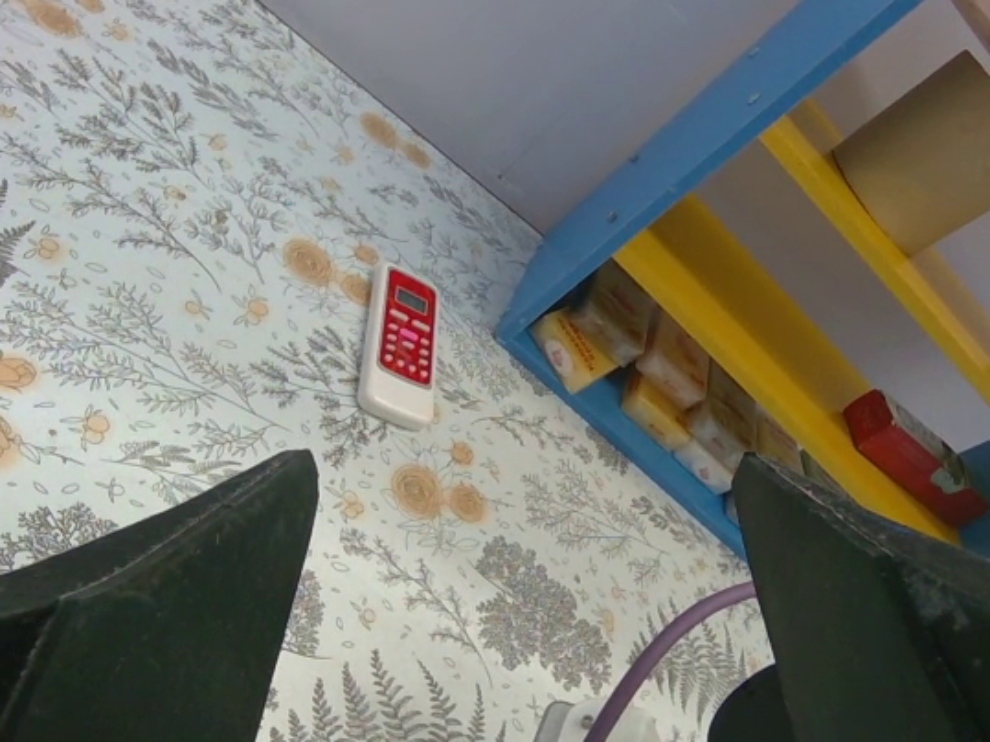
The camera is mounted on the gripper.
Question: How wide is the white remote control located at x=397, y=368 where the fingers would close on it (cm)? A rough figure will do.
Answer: Approx. 6 centimeters.

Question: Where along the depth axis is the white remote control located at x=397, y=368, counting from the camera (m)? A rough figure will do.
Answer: Approx. 0.50 meters.

